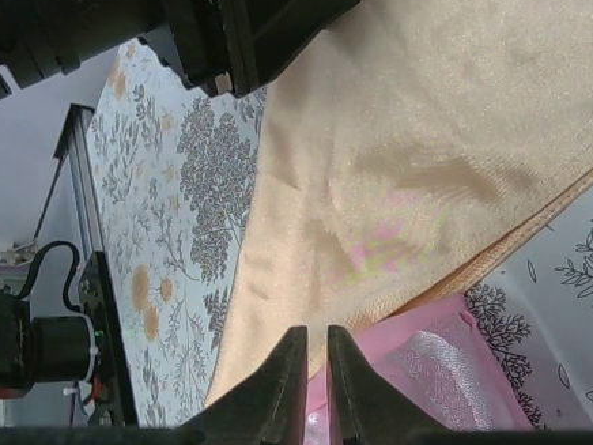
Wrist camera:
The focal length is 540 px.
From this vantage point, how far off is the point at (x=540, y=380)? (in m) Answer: Its depth is about 0.174 m.
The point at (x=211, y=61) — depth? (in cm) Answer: Close to 21.8 cm.
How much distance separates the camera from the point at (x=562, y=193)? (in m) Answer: I'd say 0.177 m.
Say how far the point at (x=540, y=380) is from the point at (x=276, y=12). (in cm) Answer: Roughly 17.6 cm in a straight line.
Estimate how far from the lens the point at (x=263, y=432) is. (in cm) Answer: Estimated at 7.7 cm.
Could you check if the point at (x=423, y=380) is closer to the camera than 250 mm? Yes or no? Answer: yes
